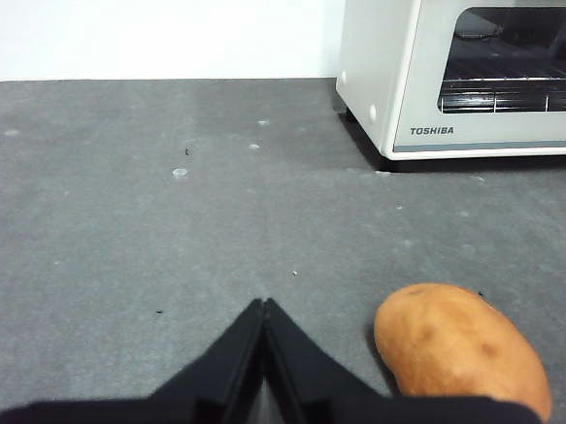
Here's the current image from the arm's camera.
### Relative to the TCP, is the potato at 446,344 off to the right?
yep

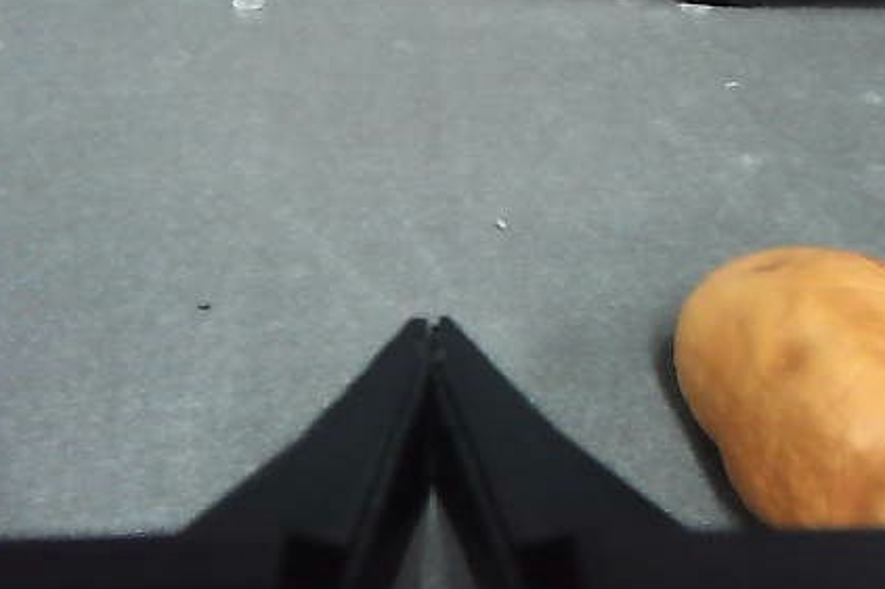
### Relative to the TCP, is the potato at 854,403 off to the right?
yep

